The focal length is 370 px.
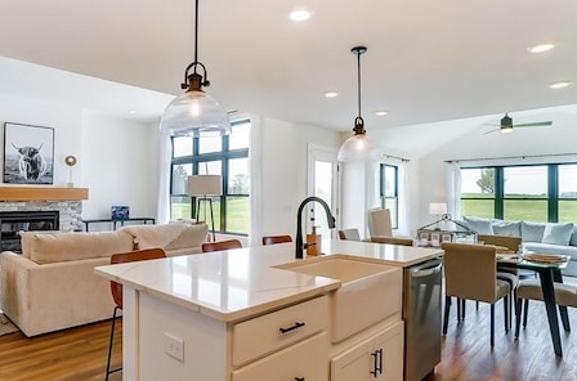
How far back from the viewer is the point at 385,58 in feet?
10.3

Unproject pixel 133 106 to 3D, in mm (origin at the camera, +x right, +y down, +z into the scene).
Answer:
(-2883, -1560, 6624)

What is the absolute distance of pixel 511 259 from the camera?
11.7 feet

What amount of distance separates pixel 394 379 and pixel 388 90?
2.89 metres

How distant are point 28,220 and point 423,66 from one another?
20.9 ft

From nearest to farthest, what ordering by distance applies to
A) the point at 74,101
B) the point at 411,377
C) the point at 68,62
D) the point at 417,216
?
the point at 411,377, the point at 68,62, the point at 74,101, the point at 417,216

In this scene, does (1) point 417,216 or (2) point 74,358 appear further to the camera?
(1) point 417,216

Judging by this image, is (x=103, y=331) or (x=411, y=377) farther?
(x=103, y=331)

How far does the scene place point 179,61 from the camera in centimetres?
309

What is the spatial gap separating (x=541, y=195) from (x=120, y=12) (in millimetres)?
8393

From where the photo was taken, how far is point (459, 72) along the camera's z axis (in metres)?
3.53

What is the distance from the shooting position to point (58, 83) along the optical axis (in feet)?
16.9

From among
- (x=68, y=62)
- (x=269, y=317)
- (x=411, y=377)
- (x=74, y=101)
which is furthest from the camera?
(x=74, y=101)

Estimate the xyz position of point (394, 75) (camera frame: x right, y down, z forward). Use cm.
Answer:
(98, -108, 359)

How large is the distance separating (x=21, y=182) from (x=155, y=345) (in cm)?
597

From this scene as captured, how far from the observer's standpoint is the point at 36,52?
2.75m

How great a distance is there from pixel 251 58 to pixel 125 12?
3.60 ft

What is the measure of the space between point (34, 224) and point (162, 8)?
5577 mm

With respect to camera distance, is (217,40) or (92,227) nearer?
(217,40)

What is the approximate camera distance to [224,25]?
7.97ft

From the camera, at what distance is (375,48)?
2904mm

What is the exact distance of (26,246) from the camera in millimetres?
3273

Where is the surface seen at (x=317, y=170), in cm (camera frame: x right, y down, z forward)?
(47, -35, 653)
